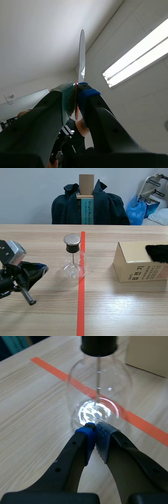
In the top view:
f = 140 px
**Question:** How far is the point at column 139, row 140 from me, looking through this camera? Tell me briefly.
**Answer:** The distance from the camera to the point at column 139, row 140 is 1.887 meters.

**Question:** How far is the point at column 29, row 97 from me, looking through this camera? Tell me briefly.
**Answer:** The distance from the camera to the point at column 29, row 97 is 2.402 meters.

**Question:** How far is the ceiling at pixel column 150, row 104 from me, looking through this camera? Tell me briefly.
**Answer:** The distance from the camera to the ceiling at pixel column 150, row 104 is 1.555 meters.

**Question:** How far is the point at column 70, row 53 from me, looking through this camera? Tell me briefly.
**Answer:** The distance from the camera to the point at column 70, row 53 is 2.117 meters.

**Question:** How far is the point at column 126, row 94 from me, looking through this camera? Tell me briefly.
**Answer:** The distance from the camera to the point at column 126, row 94 is 1.830 meters.

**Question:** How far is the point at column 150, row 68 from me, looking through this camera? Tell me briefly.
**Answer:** The distance from the camera to the point at column 150, row 68 is 1.421 meters.

